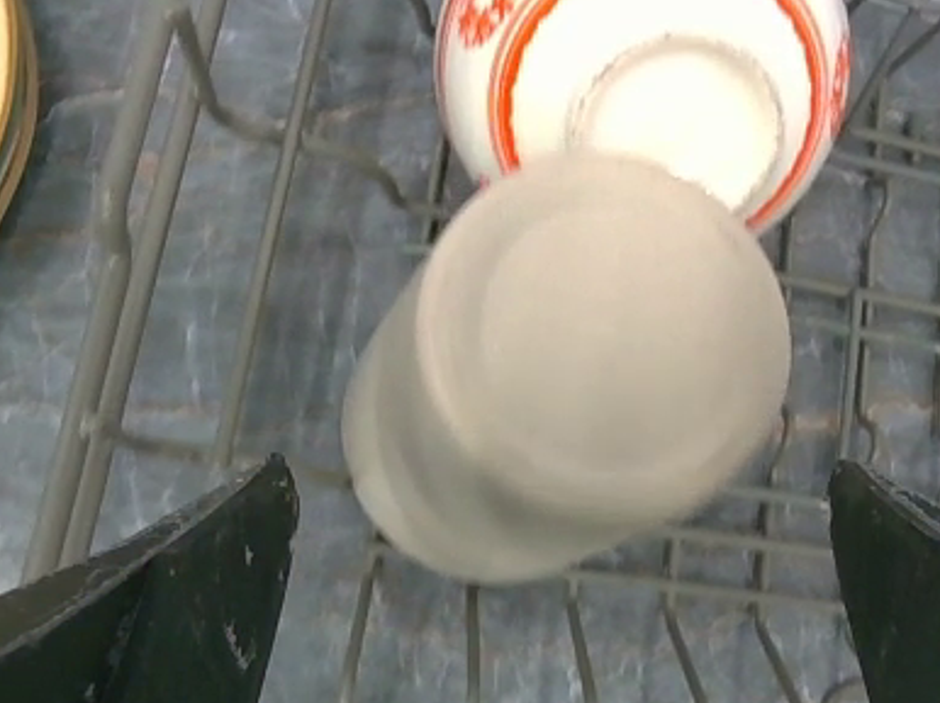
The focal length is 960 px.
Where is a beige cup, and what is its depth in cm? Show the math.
Location: (573, 373)
Opposite edges: (481, 192), (632, 535)
Size in pixels = √((632 - 481)² + (535 - 192)²) = 375 px
Actual size ≈ 5.9 cm
Distance from the camera = focal length · actual size / size in pixels = 960 · 5.9 / 375 = 15.1 cm
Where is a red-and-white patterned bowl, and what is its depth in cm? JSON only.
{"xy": [644, 8], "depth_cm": 20.9}
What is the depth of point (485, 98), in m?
0.23
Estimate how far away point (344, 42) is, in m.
0.29
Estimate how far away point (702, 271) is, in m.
0.15
